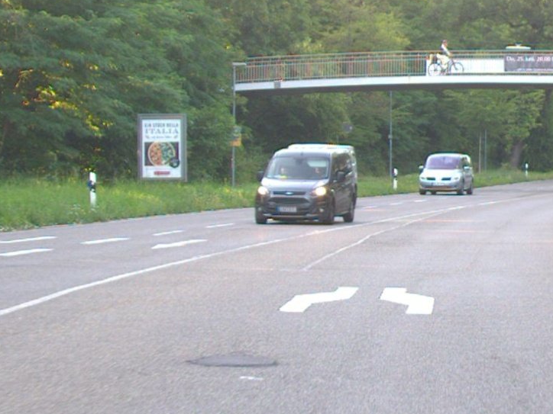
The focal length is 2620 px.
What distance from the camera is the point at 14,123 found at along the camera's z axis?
7941 cm

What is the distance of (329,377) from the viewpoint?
59.4 feet

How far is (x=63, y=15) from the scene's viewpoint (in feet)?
256

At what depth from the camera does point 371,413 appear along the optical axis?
50.9 ft

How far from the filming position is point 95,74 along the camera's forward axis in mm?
78283

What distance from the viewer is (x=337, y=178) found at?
201ft

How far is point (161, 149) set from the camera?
77273mm

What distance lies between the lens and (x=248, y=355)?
1955cm

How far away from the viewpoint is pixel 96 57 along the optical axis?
79.0 m
